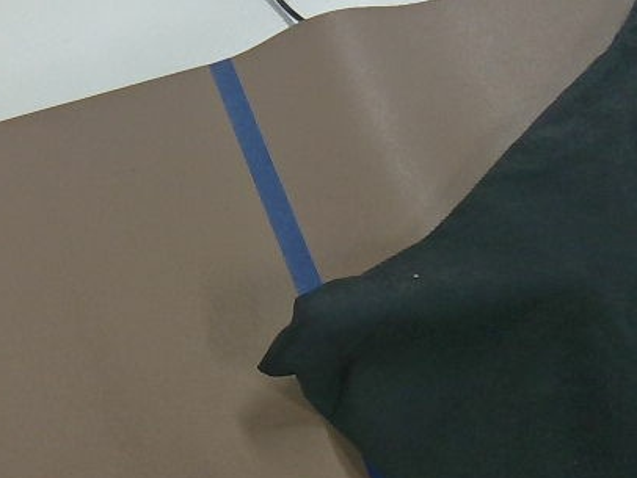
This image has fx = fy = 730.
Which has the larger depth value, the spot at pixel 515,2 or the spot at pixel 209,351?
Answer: the spot at pixel 515,2
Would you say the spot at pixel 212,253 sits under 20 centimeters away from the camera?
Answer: no
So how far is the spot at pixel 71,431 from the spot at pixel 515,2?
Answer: 26.6 centimeters
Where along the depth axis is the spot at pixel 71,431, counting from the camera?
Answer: 25.4 centimeters
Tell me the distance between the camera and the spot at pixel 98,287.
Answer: 27.6 centimeters
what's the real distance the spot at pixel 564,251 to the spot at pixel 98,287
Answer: 17.6 centimeters
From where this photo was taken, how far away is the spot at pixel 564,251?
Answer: 27.3 centimeters
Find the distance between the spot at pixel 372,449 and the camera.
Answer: 24.9 centimeters
